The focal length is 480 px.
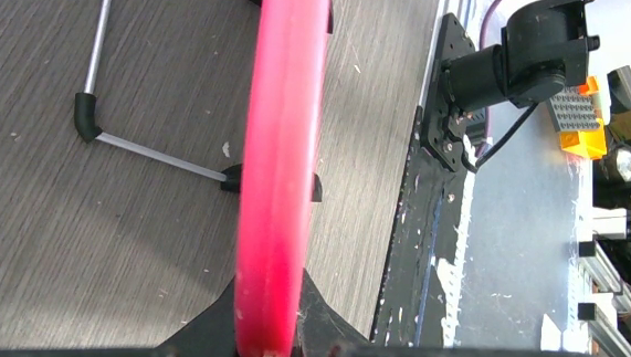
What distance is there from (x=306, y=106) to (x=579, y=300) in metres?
0.923

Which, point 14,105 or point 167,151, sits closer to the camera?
point 14,105

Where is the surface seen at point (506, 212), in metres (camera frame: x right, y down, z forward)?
(0.255, 0.047, 0.660)

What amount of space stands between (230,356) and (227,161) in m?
0.255

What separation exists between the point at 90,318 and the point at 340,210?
0.223 metres

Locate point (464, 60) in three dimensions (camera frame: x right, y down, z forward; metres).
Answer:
(0.163, -0.129, 0.551)

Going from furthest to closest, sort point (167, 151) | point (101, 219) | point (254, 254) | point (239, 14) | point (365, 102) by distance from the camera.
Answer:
point (365, 102) → point (239, 14) → point (167, 151) → point (101, 219) → point (254, 254)

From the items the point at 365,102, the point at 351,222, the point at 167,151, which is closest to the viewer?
the point at 167,151

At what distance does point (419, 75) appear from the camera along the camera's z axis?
544 millimetres

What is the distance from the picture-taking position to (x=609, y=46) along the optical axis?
1.495 feet

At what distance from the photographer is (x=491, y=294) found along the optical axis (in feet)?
1.918

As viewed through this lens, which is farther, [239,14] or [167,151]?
[239,14]

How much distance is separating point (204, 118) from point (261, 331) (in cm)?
26.6

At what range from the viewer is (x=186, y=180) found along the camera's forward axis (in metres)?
0.295

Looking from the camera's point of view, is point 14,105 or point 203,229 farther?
point 203,229

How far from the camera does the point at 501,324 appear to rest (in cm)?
59.1

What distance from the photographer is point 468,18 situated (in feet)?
2.202

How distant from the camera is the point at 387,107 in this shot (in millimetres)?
485

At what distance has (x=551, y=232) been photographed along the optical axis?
0.786 metres

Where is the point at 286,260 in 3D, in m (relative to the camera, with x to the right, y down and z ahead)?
(-0.004, 0.011, 0.063)

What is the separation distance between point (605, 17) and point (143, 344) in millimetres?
472

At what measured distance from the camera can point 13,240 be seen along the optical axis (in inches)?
8.49

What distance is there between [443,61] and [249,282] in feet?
1.813
